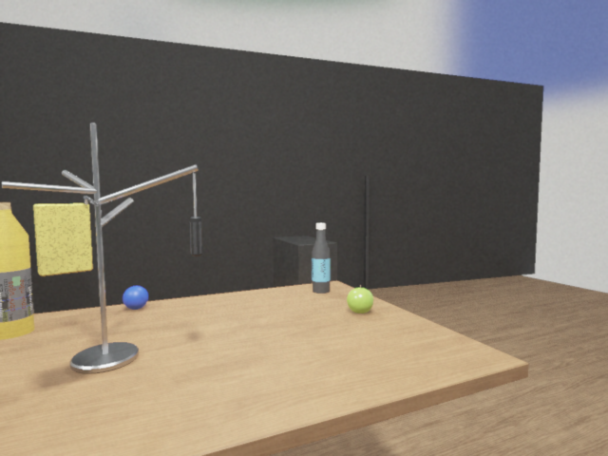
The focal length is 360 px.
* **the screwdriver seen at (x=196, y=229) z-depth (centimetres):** 70.0
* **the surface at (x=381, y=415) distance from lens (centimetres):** 55.7
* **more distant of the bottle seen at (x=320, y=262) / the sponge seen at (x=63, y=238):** bottle
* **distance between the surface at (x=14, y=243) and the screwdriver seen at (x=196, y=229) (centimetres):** 47.1
